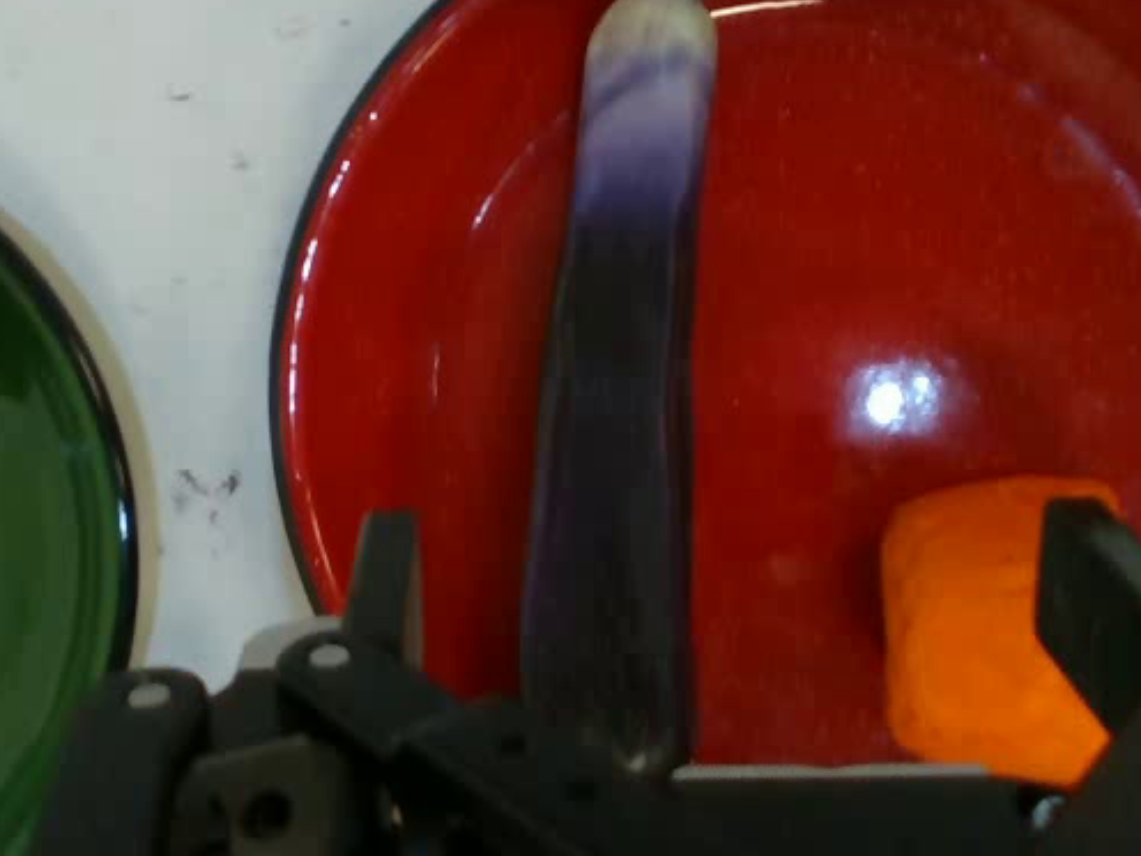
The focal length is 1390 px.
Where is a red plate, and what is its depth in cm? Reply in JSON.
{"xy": [419, 350], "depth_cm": 35.0}
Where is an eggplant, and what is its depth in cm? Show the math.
Position in the image: (615, 442)
Edge pixels: (549, 336), (689, 341)
Size in pixels = sqrt((689 - 549)**2 + (341 - 336)**2) = 140 px
Actual size ~ 3.2 cm
Depth = focal length * actual size / size in pixels = 1390 * 3.2 / 140 = 31.8 cm
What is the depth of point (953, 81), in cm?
33.2
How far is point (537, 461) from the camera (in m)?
0.31
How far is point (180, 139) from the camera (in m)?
0.37
